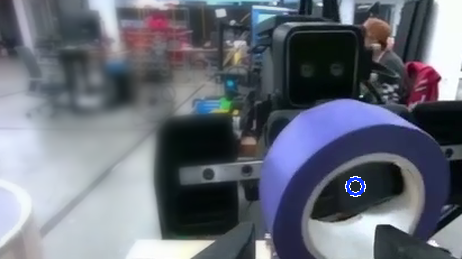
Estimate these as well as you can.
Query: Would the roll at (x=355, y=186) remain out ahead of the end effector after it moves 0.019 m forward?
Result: yes
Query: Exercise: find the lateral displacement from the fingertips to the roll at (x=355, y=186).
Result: right 0.017 m
